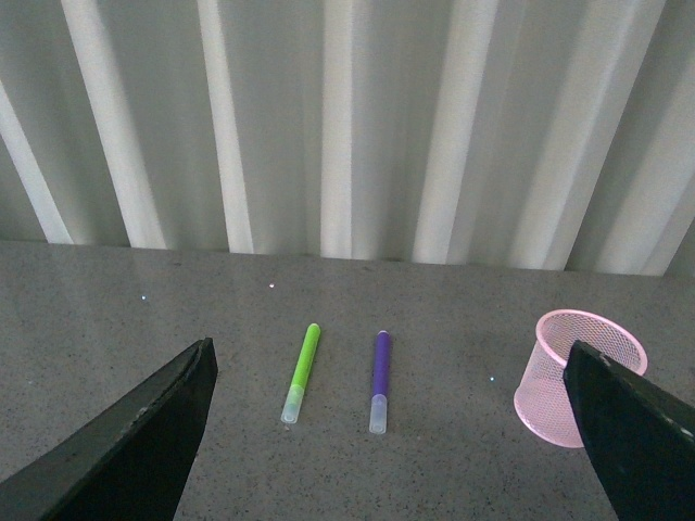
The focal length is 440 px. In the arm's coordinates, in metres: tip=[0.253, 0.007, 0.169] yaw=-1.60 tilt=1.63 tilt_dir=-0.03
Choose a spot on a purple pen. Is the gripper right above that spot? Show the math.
Purple pen: at (380, 375)
Where the gripper would land: below the image
Gap right in the image ≈ 0.033 m
Gap up in the image ≈ 0.276 m
Image right, in the arm's axes = (cos(yaw), sin(yaw)) = (cos(-1.60), sin(-1.60)) = (-0.029, -1.000)
Image up, in the arm's axes = (-sin(yaw), cos(yaw)) = (1.000, -0.029)
Move = gap right × image right + gap up × image up = 0.033 × (-0.029, -1.000) + 0.276 × (1.000, -0.029) = (0.275, -0.041) m
New position = tip + move = (0.253, 0.007) + (0.275, -0.041) = (0.528, -0.034) m
Distance to move = √(0.275² + (-0.041)²) = 0.278 m
Lined up (within 0.02 m)? 0.278 ≥ 0.02, so no
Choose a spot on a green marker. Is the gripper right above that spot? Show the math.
Green marker: at (302, 370)
Where the gripper would land: below the image
Gap right in the image ≈ -0.049 m
Gap up in the image ≈ 0.276 m
Image right, in the arm's axes = (cos(yaw), sin(yaw)) = (cos(-1.60), sin(-1.60)) = (-0.029, -1.000)
Image up, in the arm's axes = (-sin(yaw), cos(yaw)) = (1.000, -0.029)
Move = gap right × image right + gap up × image up = -0.049 × (-0.029, -1.000) + 0.276 × (1.000, -0.029) = (0.277, 0.041) m
New position = tip + move = (0.253, 0.007) + (0.277, 0.041) = (0.530, 0.048) m
Distance to move = √(0.277² + 0.041²) = 0.280 m
Lined up (within 0.02 m)? 0.280 ≥ 0.02, so no
